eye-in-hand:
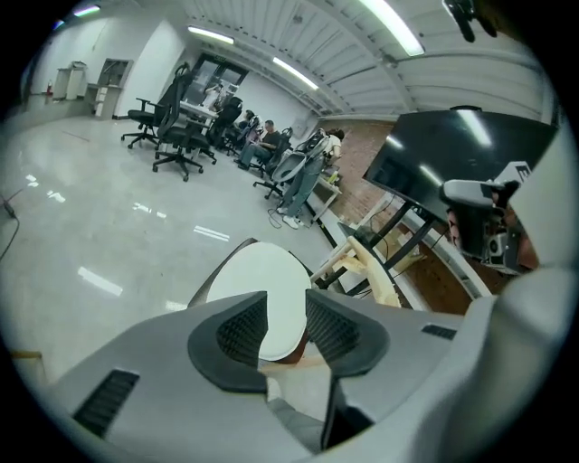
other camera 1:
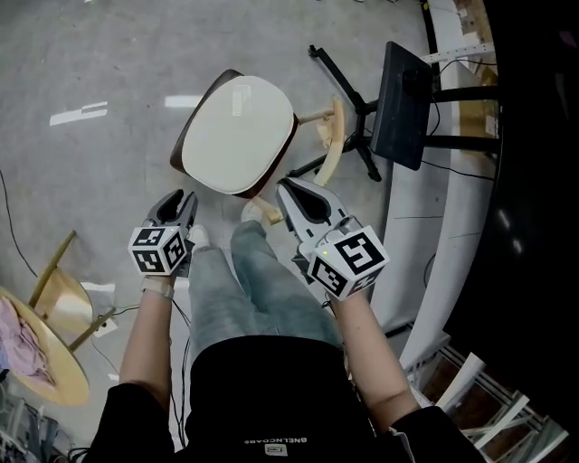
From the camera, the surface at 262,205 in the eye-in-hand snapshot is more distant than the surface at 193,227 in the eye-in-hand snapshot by 0.94m.
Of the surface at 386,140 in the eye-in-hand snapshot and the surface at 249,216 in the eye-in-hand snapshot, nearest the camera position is the surface at 386,140 in the eye-in-hand snapshot.
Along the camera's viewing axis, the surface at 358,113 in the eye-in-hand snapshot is 2.56m out.
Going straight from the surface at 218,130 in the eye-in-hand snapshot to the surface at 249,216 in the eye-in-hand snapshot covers 1.44m.
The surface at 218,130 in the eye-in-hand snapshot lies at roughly 1.62m from the camera.
